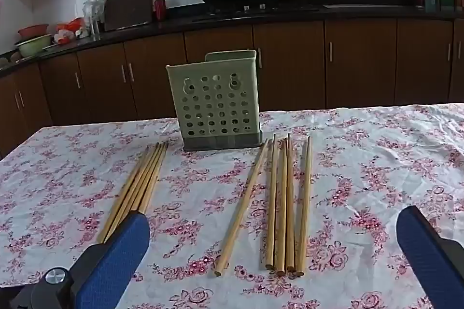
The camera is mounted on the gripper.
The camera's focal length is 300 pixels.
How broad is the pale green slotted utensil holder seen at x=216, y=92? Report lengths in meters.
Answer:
Something like 0.127 m.
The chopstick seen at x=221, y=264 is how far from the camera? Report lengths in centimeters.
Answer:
That's 25.1 cm.
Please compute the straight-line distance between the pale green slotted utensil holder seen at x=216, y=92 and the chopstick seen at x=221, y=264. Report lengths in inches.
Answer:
Roughly 10.0 in.
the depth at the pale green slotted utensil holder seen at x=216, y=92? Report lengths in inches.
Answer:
Depth: 16.9 in.
